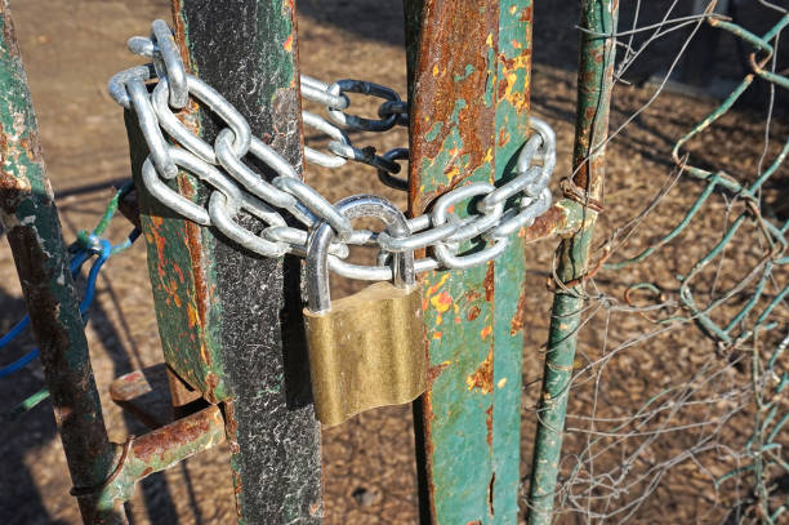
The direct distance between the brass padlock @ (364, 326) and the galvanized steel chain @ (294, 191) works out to 75 millimeters.
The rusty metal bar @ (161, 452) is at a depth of 515 millimeters.
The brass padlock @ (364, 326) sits 512 millimeters from the camera.
